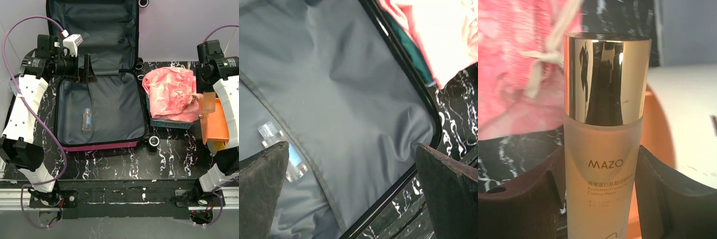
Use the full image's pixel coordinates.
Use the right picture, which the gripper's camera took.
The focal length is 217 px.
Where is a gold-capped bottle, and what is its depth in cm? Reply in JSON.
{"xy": [605, 149], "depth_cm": 10.9}
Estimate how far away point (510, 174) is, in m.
0.408
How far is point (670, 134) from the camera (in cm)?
20.4
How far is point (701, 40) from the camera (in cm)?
36.5
